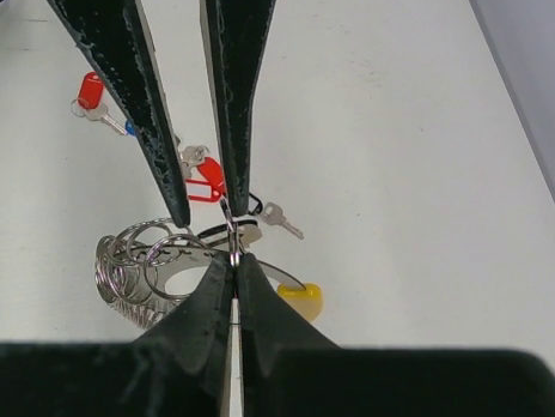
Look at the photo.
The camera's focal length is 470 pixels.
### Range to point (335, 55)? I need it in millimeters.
627 mm

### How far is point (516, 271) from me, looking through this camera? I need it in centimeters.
58.8 cm

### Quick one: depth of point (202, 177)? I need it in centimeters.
49.0 cm

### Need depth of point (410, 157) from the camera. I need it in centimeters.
60.1 cm

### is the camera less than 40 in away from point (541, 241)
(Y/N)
Y

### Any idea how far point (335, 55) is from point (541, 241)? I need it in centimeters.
35.8 cm

